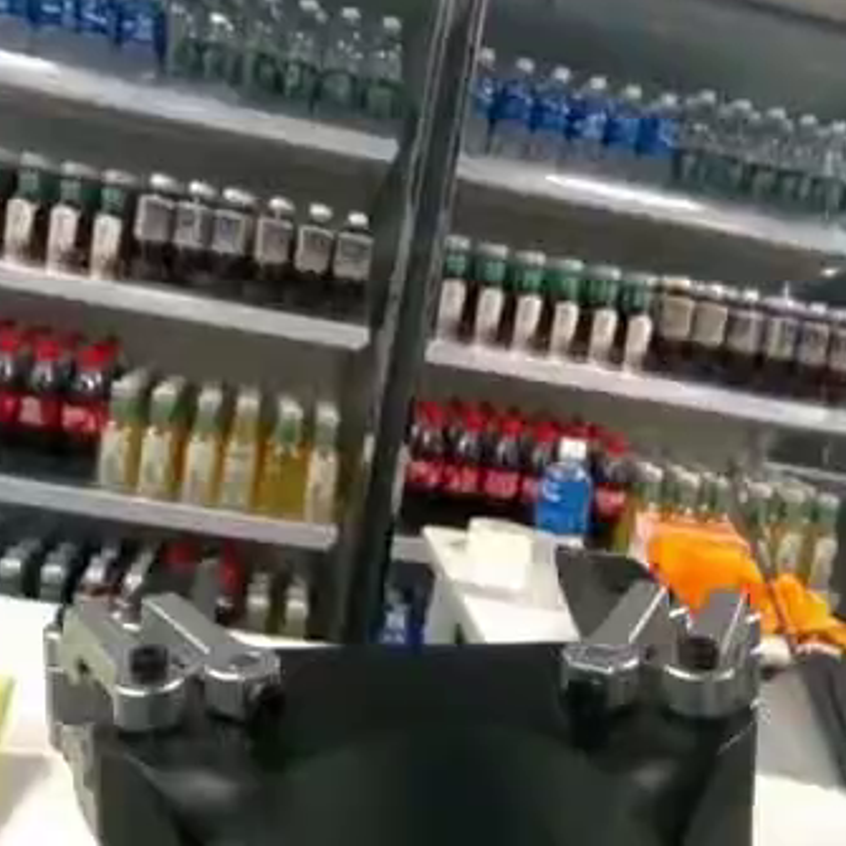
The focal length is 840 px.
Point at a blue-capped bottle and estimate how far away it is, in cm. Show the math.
Position in the image: (513, 92)
Edge pixels: (507, 155), (519, 59)
Size in pixels = √((519 - 507)² + (155 - 59)²) = 97 px
Real size ≈ 17.3 cm
Depth = focal length · real size / size in pixels = 840 · 17.3 / 97 = 149.8 cm
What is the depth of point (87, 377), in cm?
144.7
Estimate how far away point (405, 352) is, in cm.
135.8
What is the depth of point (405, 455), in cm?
138.0
